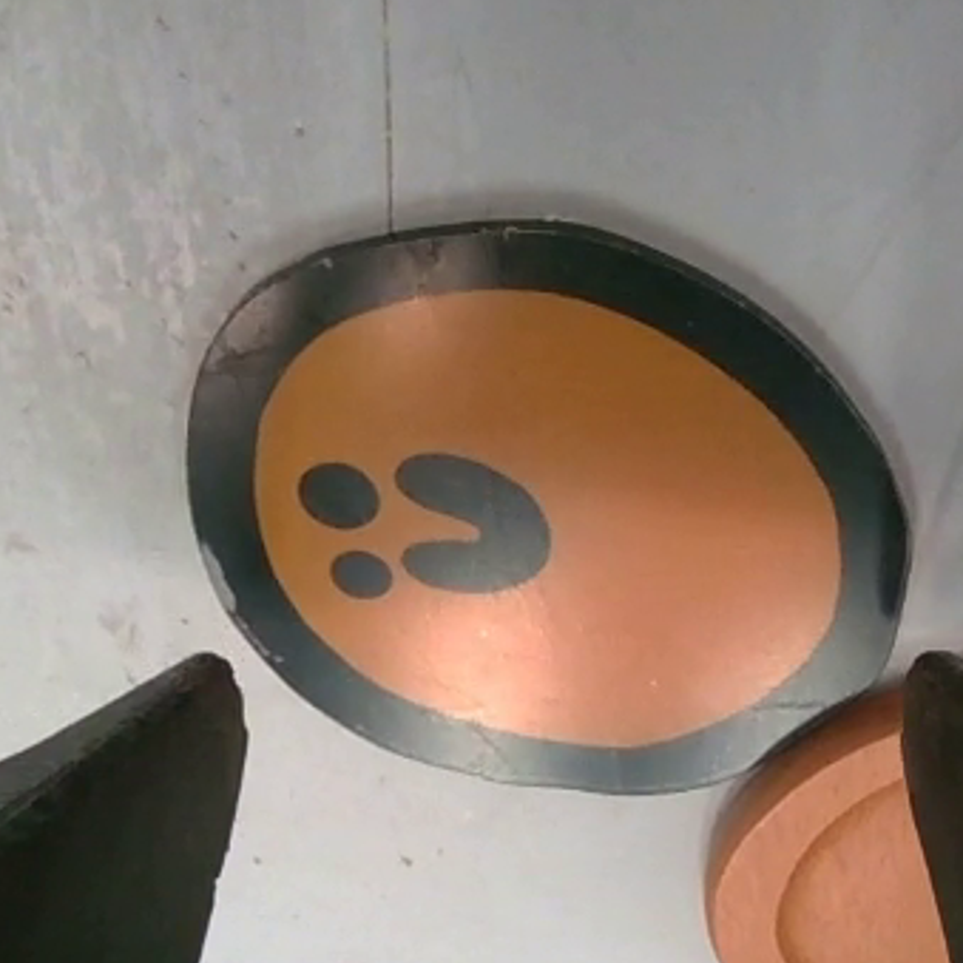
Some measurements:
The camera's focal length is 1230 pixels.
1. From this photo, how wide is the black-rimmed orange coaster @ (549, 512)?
Something like 8.7 cm.
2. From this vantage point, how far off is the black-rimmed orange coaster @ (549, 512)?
Approximately 14.9 cm.
